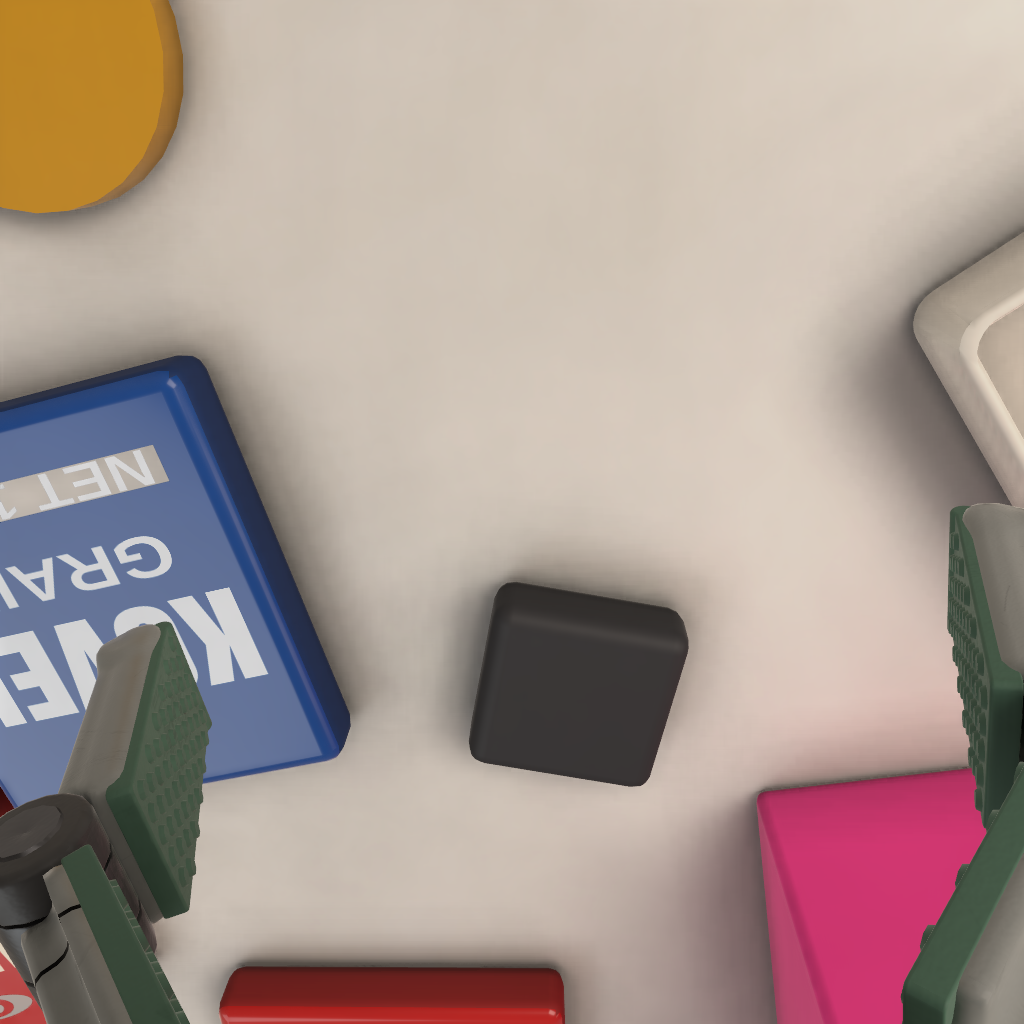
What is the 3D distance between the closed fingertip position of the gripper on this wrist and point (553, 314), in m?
0.180

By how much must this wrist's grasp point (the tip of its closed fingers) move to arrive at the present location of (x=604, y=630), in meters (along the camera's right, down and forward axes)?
(0.029, 0.026, 0.176)

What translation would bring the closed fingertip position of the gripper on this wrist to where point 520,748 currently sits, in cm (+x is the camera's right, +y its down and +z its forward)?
(-0.4, 7.9, 19.9)

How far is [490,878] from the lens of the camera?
1.407 ft

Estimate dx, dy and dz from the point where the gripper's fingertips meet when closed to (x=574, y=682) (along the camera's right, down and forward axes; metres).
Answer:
(0.018, 0.048, 0.184)

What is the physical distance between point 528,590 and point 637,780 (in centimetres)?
9.5

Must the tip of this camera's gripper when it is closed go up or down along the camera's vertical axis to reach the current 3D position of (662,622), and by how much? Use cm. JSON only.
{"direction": "down", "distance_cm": 2.4}

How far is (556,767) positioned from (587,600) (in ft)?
0.243

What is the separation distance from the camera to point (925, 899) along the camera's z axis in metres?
0.329

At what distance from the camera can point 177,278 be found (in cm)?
31.1

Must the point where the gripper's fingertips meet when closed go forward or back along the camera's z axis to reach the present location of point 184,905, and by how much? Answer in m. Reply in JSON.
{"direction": "back", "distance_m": 0.033}

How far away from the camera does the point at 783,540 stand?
34.4 centimetres

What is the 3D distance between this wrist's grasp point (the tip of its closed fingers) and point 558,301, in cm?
18.0

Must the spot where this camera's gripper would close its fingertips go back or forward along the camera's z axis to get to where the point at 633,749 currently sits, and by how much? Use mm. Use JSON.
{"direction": "forward", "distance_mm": 197}

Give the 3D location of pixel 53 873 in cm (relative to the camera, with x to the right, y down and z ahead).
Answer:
(-5.5, 4.4, 10.3)

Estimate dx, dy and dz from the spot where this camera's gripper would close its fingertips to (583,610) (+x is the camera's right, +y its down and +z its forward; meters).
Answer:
(0.021, 0.019, 0.182)

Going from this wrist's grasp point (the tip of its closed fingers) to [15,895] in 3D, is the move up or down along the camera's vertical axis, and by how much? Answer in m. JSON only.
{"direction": "down", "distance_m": 0.026}

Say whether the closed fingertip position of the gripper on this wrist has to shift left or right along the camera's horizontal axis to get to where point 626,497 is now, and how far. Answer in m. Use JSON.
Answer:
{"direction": "right", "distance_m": 0.038}

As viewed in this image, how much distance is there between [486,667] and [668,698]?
7.5cm

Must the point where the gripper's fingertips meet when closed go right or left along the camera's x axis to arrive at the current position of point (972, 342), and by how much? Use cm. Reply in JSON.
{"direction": "right", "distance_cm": 13.6}
